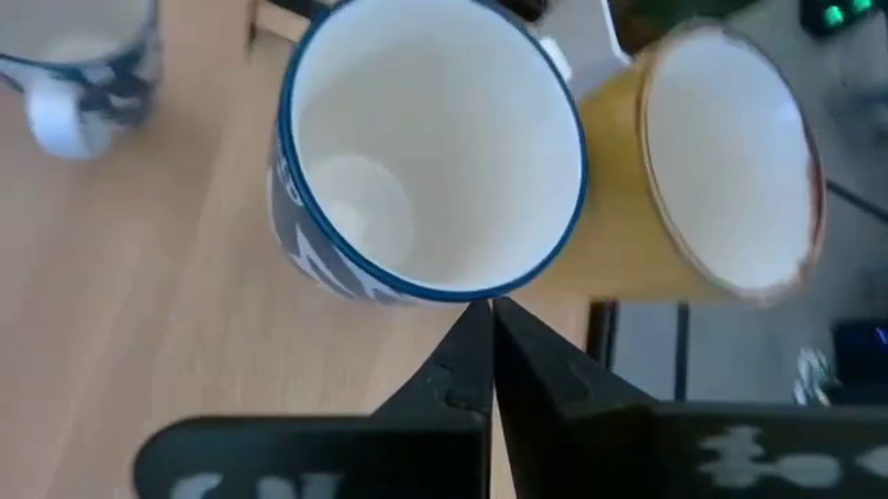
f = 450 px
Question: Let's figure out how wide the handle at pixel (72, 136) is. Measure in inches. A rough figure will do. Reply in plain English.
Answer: The handle at pixel (72, 136) has a width of 1 inch.

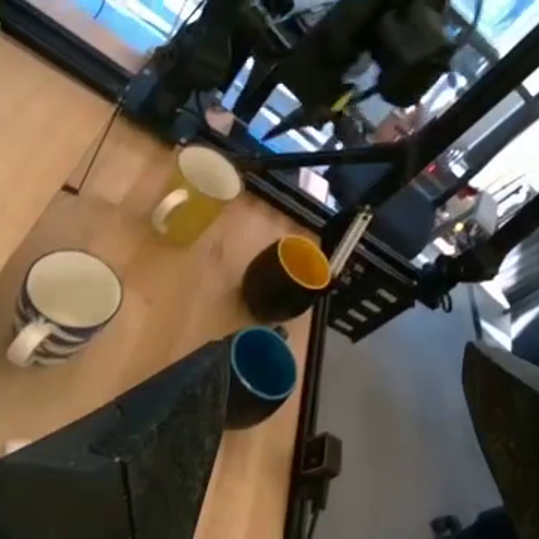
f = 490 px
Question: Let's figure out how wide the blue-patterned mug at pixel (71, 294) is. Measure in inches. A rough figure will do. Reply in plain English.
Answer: The blue-patterned mug at pixel (71, 294) has a width of 3 inches.

